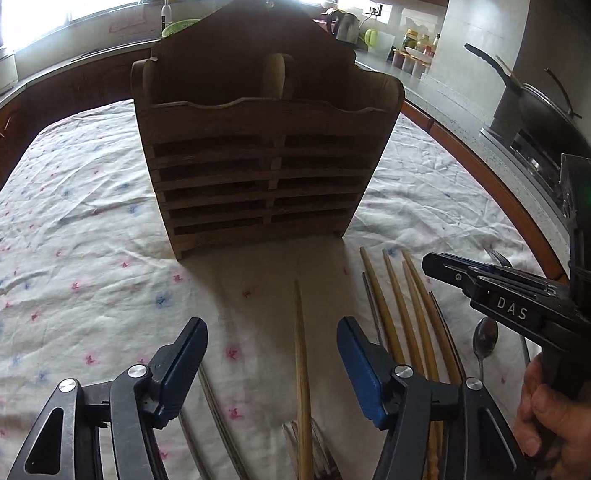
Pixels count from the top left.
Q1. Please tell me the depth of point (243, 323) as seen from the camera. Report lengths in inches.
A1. 6.1

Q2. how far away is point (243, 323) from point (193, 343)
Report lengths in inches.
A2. 2.6

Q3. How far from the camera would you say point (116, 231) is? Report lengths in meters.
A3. 0.179

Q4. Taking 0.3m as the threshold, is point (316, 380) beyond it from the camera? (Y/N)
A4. N

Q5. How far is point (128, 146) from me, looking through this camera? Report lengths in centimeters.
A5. 25.9

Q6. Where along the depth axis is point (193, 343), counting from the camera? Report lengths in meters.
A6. 0.091

